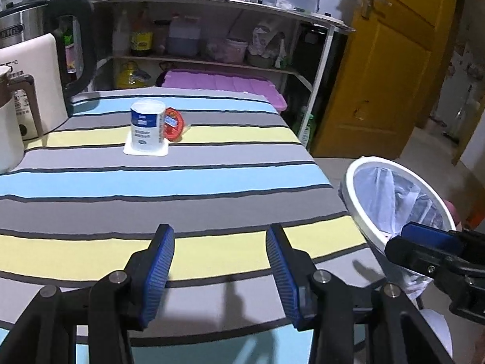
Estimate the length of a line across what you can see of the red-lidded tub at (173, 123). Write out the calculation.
True size ≈ 4.6 cm
Edges: (174, 141), (175, 109)
Apparent size = √((175 - 174)² + (141 - 109)²) = 32 px
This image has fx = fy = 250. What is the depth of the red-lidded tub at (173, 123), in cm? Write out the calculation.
Depth = focal length × true size / apparent size = 250 × 4.6 / 32 = 35.9 cm
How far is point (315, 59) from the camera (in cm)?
114.0
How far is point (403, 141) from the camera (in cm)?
136.6
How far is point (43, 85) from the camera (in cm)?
28.6
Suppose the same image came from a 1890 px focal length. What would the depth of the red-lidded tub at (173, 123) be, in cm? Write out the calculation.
Depth = focal length × true size / apparent size = 1890 × 4.6 / 32 = 271.7 cm
